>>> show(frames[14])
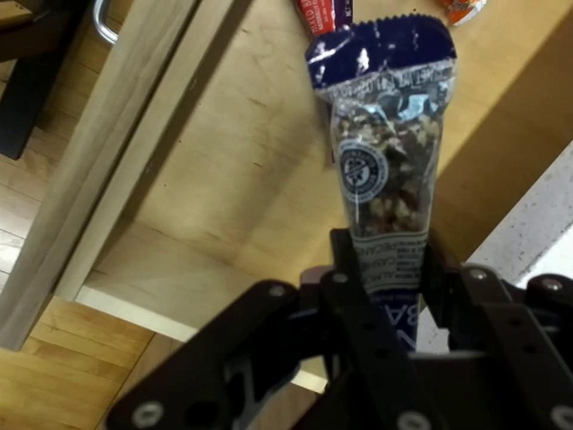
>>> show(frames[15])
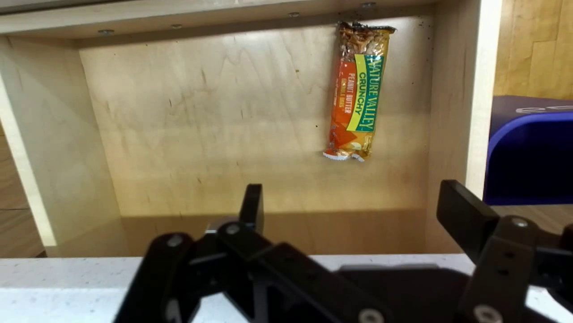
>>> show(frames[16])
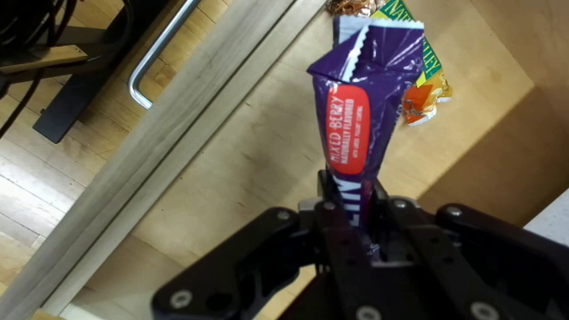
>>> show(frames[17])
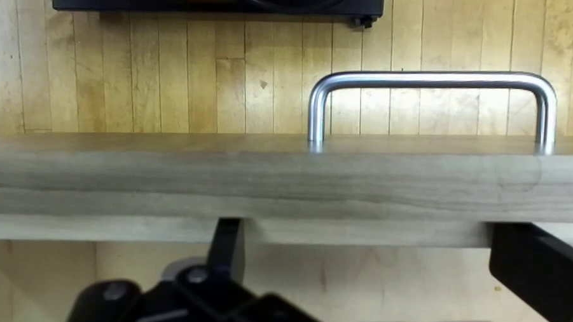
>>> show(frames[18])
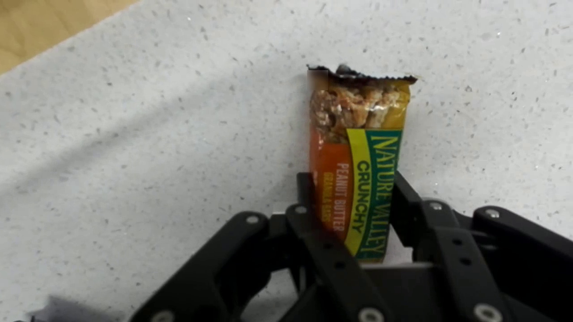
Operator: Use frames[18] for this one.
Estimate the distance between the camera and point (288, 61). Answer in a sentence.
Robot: Relative to the camera, point (288, 61) sits at a depth of 6.2 in.
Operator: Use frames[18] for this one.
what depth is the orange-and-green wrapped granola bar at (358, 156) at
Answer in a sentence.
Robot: The distance from the camera to the orange-and-green wrapped granola bar at (358, 156) is 5.4 in.
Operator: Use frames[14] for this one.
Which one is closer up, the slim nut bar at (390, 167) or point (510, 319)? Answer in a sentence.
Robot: Comparing how far the slim nut bar at (390, 167) and point (510, 319) are from the camera, the nearer is point (510, 319).
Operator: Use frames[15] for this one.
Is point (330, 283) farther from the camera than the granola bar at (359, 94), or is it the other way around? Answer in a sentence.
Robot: Of the pair point (330, 283) and the granola bar at (359, 94), the one farther out is the granola bar at (359, 94).
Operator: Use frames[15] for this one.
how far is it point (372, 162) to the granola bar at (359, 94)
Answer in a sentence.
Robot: The actual distance between point (372, 162) and the granola bar at (359, 94) is close to 3.1 in.
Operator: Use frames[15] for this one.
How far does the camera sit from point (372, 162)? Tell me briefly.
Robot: The distance between the lens and point (372, 162) is 12.9 in.
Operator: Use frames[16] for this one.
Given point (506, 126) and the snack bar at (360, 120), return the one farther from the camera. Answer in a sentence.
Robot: Of point (506, 126) and the snack bar at (360, 120), the camera is farther from point (506, 126).
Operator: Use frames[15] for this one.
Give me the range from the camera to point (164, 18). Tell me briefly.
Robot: The camera sees point (164, 18) at a depth of 9.2 in.
